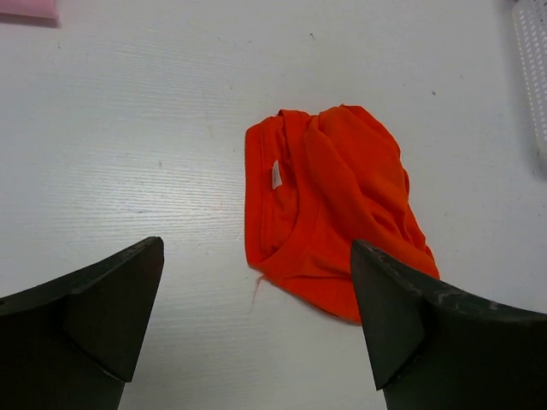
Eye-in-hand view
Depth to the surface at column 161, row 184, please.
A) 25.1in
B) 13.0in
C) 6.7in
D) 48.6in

B

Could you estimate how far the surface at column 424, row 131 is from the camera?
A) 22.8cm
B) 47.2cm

B

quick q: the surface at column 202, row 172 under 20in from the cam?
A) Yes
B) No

A

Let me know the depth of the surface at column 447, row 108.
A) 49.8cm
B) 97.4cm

A

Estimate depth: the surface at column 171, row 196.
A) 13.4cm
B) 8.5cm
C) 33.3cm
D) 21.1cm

C

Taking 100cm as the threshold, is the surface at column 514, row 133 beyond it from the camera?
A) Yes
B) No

B

